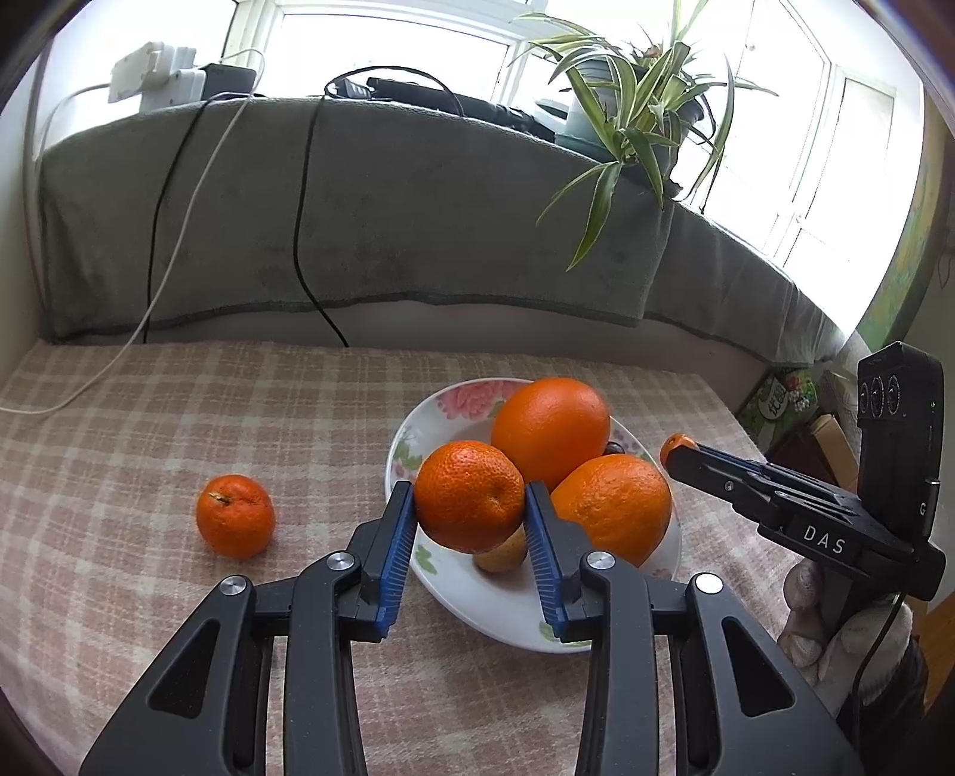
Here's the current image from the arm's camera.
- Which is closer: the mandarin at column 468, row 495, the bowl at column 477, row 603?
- the mandarin
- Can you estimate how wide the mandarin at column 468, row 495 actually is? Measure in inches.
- 1.3 inches
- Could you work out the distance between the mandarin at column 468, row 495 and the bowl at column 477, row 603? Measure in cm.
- 7.3 centimeters
